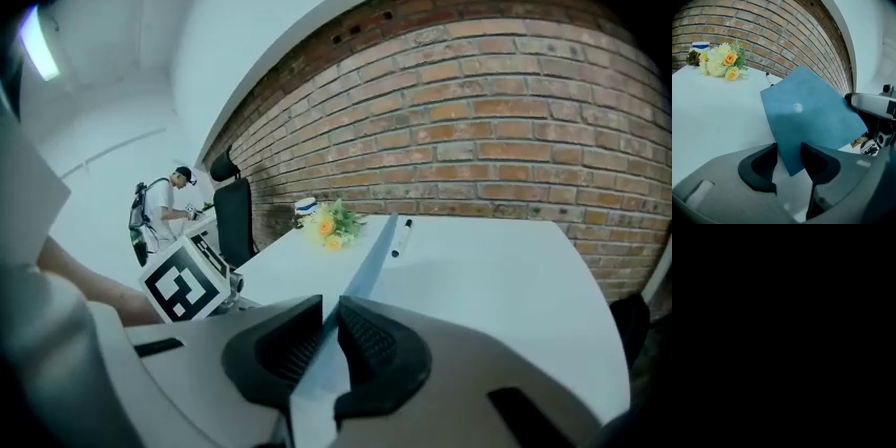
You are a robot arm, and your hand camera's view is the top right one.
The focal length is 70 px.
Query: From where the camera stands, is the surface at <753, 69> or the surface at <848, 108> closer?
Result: Pretty sure it's the surface at <848, 108>.
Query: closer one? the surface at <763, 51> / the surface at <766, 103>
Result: The surface at <766, 103>, by the look of it.
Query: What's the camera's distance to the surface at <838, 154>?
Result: The camera is 4.6 cm from the surface at <838, 154>.
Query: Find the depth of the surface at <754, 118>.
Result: Close to 13.0 cm.
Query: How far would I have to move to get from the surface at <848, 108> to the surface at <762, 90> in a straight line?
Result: Estimated: 21.5 cm.
